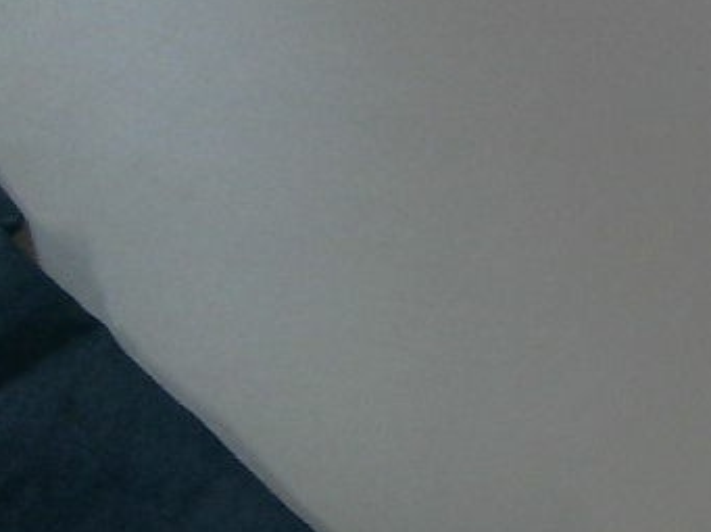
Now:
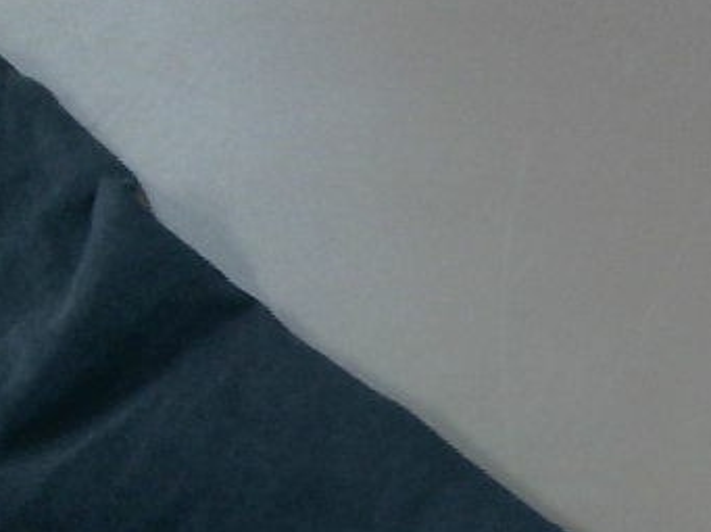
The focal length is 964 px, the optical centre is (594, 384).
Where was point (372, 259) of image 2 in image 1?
[195, 294]
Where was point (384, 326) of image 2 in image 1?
[197, 347]
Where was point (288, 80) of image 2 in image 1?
[155, 139]
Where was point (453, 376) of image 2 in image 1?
[242, 390]
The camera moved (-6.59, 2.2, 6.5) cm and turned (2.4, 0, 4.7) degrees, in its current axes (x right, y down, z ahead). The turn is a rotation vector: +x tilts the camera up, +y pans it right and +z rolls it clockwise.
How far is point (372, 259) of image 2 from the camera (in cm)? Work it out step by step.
Same point in image 1: (195, 294)
Lens distortion: small
Without the rotation = (195, 294) rotated by (-2.4, 0, -4.7) degrees = (192, 367)
Disparity in x = 192 − 372 = -180 px
Pixels from centre = 192 − 594 = -402 px
Depth = (focal length × move right − pixels from centre × move ahead) ÷ disparity = (964 × (-6.59) − (-402) × 6.5) ÷ (-180) = (-6352.76 − (-2613)) ÷ (-180) = -3739.76 ÷ (-180) = 20.8 cm
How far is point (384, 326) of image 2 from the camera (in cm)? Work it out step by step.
Same point in image 1: (197, 347)
Lens distortion: small
Without the rotation = (197, 347) rotated by (-2.4, 0, -4.7) degrees = (197, 420)
Disparity in x = 197 − 384 = -187 px
Pixels from centre = 197 − 594 = -397 px
Depth = (focal length × move right − pixels from centre × move ahead) ÷ disparity = (964 × (-6.59) − (-397) × 6.5) ÷ (-187) = (-6352.76 − (-2580.5)) ÷ (-187) = -3772.26 ÷ (-187) = 20.2 cm
